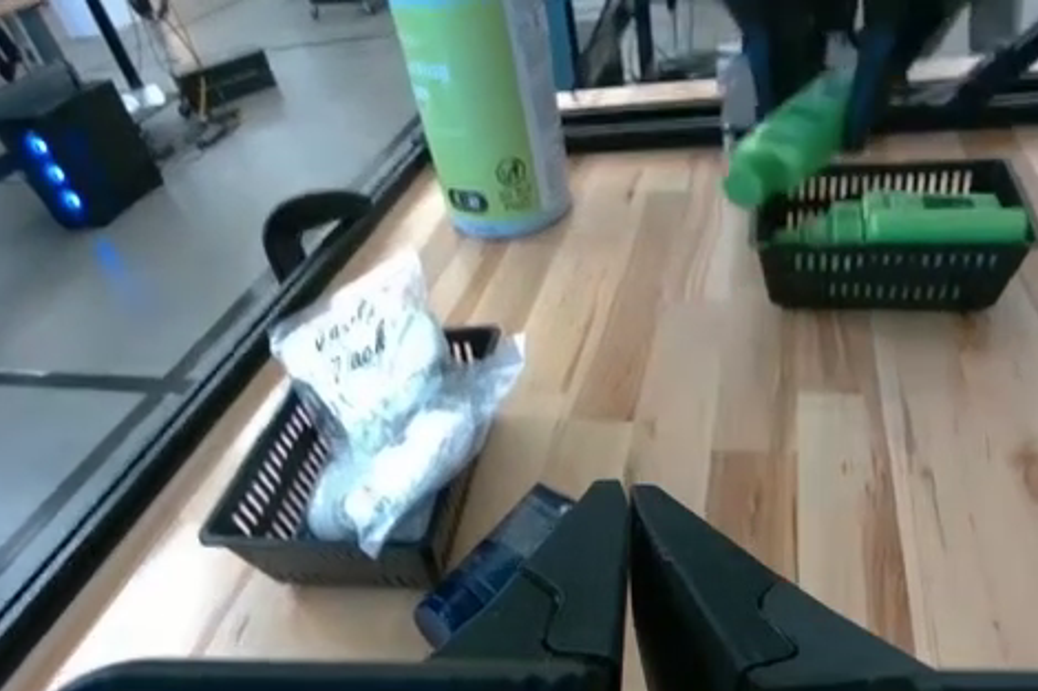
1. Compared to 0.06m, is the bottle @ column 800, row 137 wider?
No.
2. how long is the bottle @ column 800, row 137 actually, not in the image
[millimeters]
72mm.
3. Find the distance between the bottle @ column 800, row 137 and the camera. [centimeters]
32.3cm.
